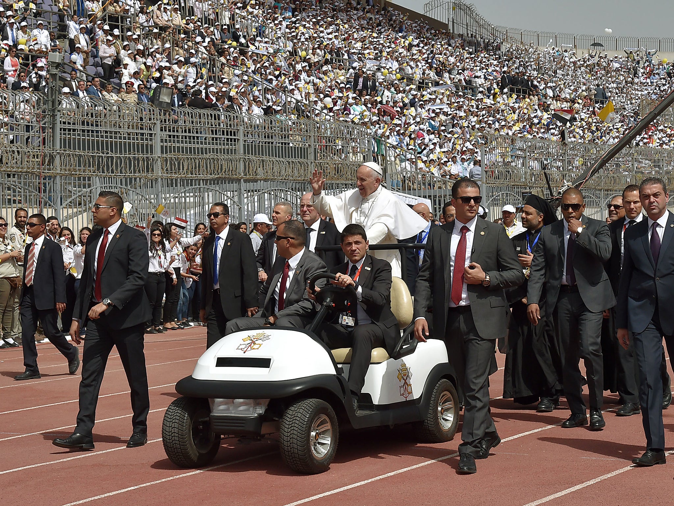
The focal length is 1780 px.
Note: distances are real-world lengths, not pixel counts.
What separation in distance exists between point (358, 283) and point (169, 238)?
63.6 feet

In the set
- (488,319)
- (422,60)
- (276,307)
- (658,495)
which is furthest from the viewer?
(422,60)

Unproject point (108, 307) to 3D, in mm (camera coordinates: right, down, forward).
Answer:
(-1838, 441, 14312)

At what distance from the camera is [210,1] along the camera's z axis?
199 ft

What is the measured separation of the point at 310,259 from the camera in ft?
49.2

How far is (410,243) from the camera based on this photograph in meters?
15.3

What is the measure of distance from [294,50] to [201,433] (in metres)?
51.5

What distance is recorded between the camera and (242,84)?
49.2 metres

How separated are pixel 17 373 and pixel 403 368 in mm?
10496

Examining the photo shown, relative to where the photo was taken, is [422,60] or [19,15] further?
[422,60]

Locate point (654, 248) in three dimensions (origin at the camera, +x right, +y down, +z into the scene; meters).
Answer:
(2.24, -0.03, 12.55)

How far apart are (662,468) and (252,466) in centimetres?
293

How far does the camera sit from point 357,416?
12703 mm

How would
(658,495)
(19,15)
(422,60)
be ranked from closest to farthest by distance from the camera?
(658,495)
(19,15)
(422,60)

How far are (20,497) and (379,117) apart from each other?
47.8 metres

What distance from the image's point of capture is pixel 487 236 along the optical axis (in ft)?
42.8

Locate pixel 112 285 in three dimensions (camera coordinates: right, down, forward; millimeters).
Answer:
(-1853, 268, 14680)

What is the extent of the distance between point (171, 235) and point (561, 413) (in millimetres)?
16817

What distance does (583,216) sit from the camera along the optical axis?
15891 mm

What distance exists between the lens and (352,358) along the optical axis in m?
13.0

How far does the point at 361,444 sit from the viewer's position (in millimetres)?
14258

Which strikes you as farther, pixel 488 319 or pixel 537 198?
pixel 537 198

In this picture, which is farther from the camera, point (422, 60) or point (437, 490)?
point (422, 60)
